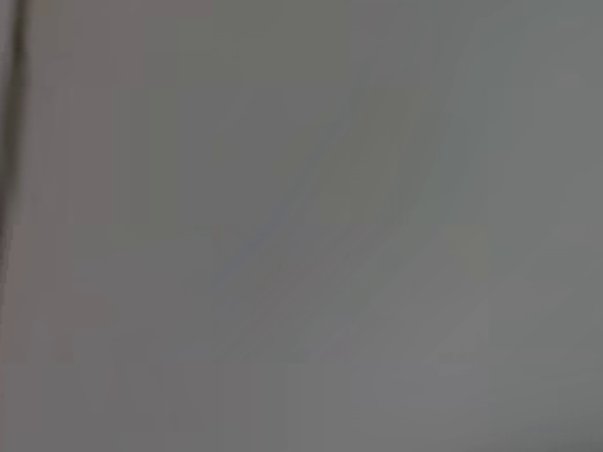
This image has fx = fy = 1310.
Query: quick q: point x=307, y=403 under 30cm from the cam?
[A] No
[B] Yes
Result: [A]
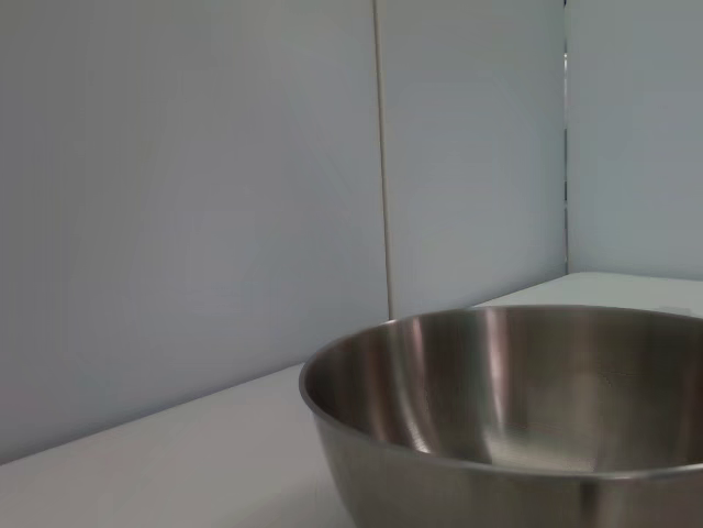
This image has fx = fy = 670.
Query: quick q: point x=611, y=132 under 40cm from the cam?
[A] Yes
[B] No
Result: [B]
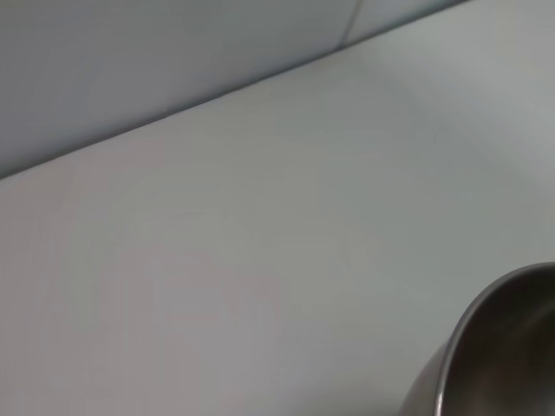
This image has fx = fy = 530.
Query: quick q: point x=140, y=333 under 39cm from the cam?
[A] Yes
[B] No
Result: [A]
